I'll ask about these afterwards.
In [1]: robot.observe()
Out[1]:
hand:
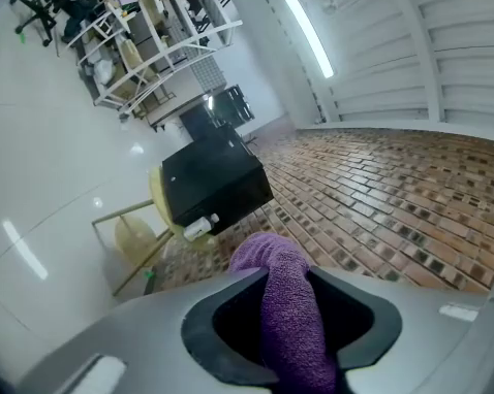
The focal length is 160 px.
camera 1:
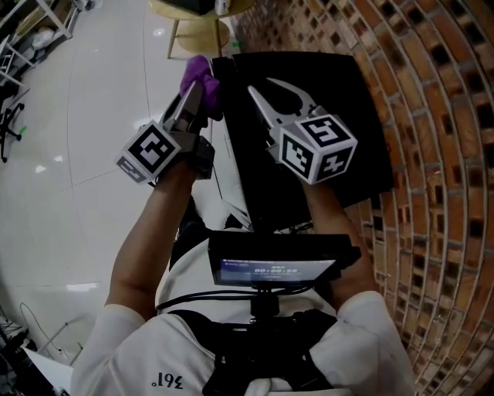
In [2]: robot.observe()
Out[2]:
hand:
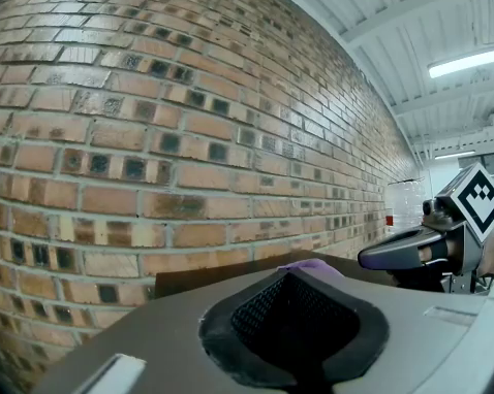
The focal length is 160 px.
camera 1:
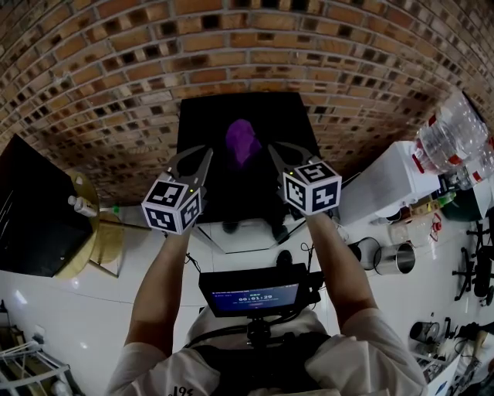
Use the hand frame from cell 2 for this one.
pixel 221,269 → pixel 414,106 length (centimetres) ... 333.7
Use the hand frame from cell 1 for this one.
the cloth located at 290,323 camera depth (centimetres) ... 7.5
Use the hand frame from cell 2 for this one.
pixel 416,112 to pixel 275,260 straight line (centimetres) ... 361.4
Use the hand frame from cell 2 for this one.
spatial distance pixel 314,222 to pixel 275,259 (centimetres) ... 20.9
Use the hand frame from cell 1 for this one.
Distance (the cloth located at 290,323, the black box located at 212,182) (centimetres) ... 69.3
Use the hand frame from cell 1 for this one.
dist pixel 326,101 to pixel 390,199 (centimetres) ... 221.5
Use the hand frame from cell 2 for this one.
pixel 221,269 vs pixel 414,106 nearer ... pixel 221,269
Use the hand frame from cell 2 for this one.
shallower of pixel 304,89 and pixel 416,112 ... pixel 304,89
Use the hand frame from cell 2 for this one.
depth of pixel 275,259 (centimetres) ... 39.5
